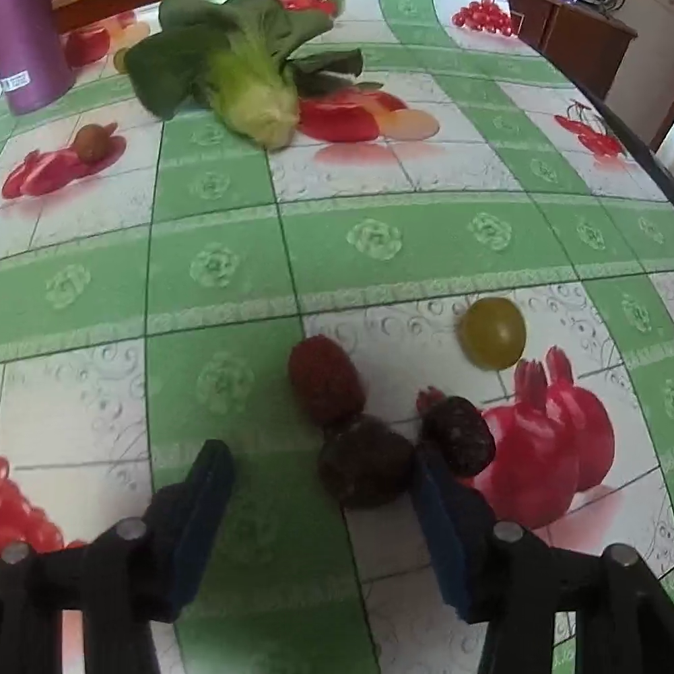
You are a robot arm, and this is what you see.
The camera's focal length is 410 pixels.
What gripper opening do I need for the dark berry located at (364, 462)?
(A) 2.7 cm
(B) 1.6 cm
A
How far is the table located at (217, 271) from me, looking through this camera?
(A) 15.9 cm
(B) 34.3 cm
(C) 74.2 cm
A
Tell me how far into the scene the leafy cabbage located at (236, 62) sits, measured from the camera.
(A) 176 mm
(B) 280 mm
A
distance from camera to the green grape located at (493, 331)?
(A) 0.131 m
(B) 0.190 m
A
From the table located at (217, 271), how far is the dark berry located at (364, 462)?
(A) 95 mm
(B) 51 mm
A
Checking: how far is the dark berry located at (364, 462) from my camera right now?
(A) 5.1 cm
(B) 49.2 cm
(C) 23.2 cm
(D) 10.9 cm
D
